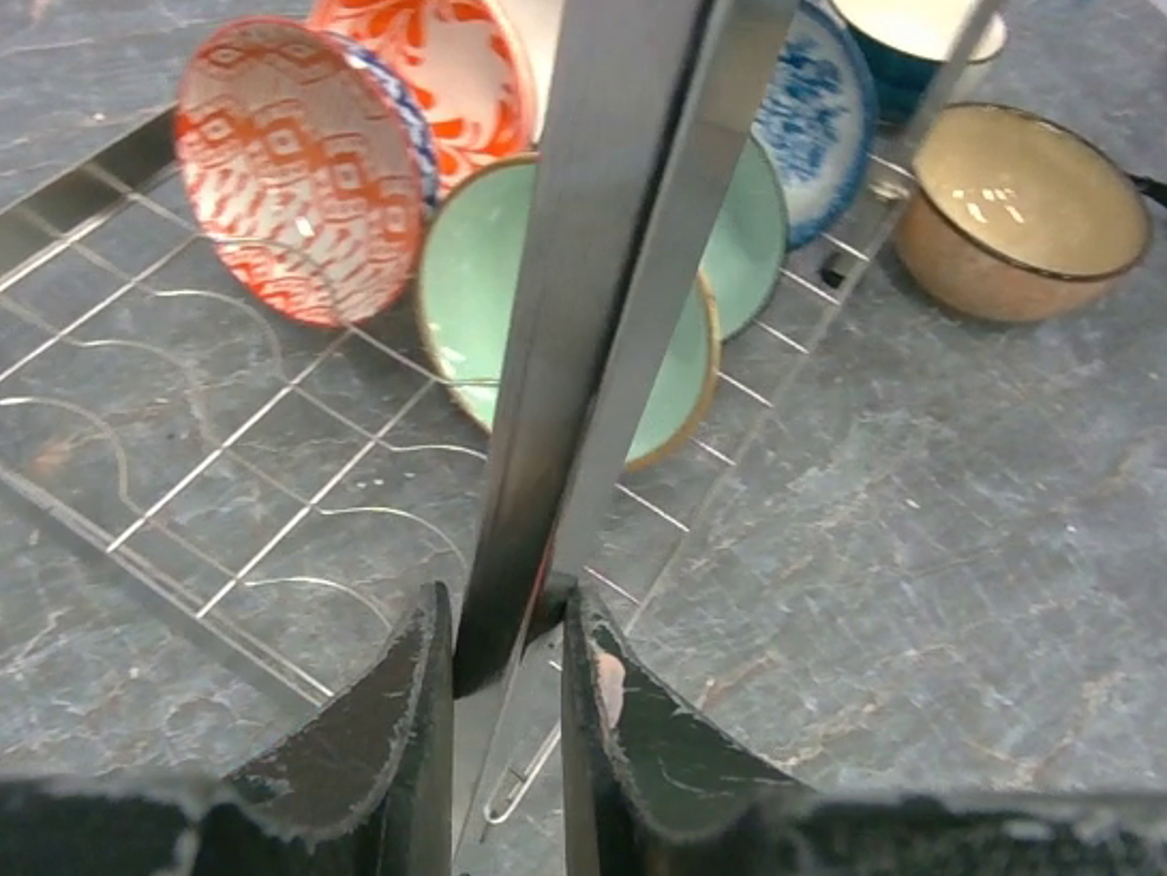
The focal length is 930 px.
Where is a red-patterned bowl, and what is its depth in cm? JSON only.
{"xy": [292, 138], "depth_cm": 37.0}
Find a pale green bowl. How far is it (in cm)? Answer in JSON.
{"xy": [467, 249], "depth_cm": 35.7}
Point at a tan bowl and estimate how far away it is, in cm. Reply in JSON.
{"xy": [1035, 234], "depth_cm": 51.0}
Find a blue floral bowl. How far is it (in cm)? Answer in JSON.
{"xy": [814, 121], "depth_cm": 40.3}
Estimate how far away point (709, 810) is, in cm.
6.7
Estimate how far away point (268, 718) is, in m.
0.34
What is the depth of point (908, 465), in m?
0.44
